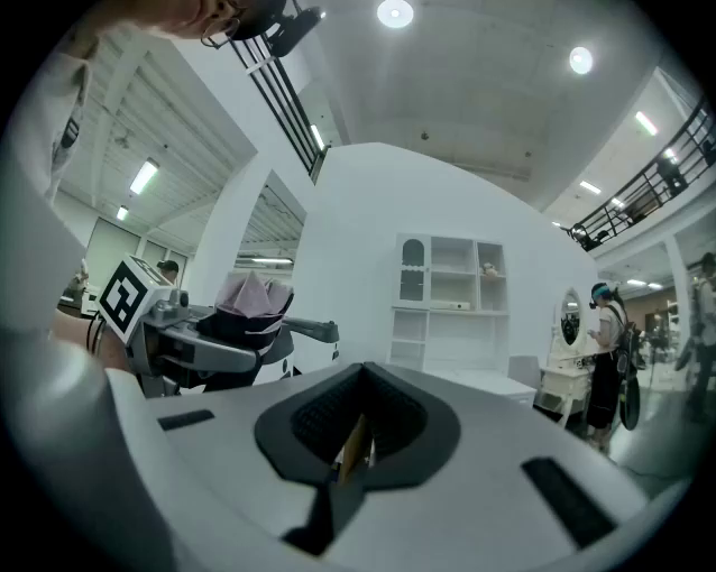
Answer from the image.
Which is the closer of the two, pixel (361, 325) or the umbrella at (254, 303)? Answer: umbrella at (254, 303)
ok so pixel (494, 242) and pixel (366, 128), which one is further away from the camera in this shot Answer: pixel (366, 128)
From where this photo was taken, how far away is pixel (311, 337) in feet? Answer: 3.4
